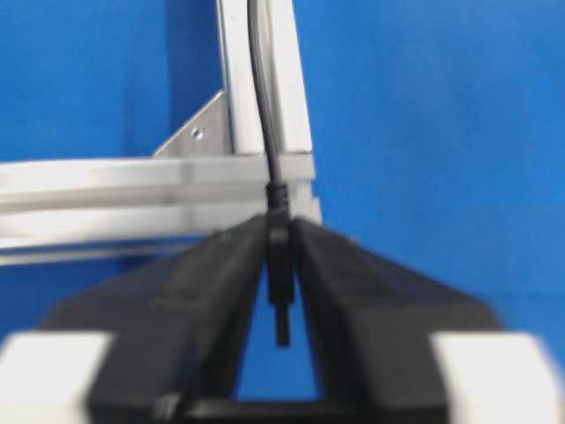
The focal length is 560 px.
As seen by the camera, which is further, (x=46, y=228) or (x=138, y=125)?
(x=138, y=125)

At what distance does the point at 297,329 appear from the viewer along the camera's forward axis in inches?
8.26

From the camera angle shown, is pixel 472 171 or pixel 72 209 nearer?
pixel 72 209

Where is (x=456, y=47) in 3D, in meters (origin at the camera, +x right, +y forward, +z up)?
(0.091, 0.275, 0.079)

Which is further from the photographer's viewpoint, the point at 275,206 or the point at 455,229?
the point at 455,229

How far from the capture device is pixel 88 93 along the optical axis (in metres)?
0.233

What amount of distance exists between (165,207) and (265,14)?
0.092 metres

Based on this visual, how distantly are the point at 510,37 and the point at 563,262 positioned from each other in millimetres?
118

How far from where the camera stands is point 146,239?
0.634 ft

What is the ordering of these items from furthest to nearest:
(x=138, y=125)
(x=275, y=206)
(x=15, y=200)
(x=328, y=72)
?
(x=328, y=72), (x=138, y=125), (x=15, y=200), (x=275, y=206)

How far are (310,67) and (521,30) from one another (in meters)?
0.117

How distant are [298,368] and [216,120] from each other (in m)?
0.096

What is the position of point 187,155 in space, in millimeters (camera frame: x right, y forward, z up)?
(-30, 198, 18)

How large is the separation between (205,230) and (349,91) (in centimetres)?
10.7

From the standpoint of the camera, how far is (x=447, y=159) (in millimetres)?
249

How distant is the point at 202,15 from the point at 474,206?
0.487 ft

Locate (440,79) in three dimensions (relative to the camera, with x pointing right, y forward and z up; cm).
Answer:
(8.0, 26.6, 6.1)

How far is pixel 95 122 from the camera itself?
0.229 meters

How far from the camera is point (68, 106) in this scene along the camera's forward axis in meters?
0.230

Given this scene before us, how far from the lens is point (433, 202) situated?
24.0 centimetres

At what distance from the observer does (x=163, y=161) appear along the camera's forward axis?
193mm

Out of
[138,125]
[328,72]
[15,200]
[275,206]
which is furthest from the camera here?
[328,72]

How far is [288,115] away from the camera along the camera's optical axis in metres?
0.209
